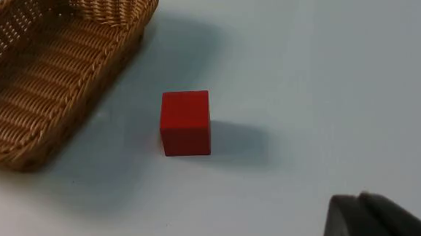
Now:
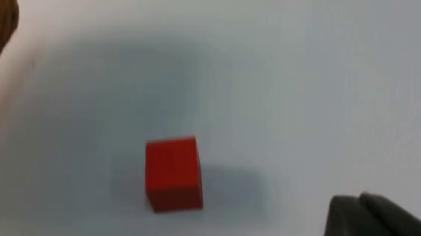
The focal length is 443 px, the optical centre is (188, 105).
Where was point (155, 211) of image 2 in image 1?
[166, 153]
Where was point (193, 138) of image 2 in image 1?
[206, 92]
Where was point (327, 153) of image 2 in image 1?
[327, 117]
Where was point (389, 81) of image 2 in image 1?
[386, 62]
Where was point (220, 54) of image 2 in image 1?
[234, 34]
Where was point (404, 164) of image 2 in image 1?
[396, 129]
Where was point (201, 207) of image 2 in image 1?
[208, 153]
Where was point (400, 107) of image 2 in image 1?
[396, 84]
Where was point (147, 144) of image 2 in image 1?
[164, 94]
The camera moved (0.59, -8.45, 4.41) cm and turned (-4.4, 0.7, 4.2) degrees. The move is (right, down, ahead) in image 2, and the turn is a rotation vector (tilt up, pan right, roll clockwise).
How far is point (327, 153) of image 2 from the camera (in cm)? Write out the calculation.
Same point in image 1: (327, 117)
Lens distortion: small
Without the rotation = (327, 117) rotated by (4.4, -0.7, -4.2) degrees = (321, 73)
Parallax in y = 73 - 153 = -80 px
Pixels from centre = 73 - 105 = -32 px
Depth = (focal length × move down - pixels from centre × move ahead) / parallax = (443 × (-8.45) - (-32) × 4.41) / (-80) = (-3743.35 - (-141.12)) / (-80) = -3602.23 / (-80) = 45.0 cm
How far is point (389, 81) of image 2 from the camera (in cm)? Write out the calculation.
Same point in image 1: (386, 62)
Lens distortion: small
Without the rotation = (386, 62) rotated by (4.4, -0.7, -4.2) degrees = (377, 13)
Parallax in y = 13 - 81 = -68 px
Pixels from centre = 13 - 105 = -92 px
Depth = (focal length × move down - pixels from centre × move ahead) / parallax = (443 × (-8.45) - (-92) × 4.41) / (-68) = (-3743.35 - (-405.72)) / (-68) = -3337.63 / (-68) = 49.1 cm
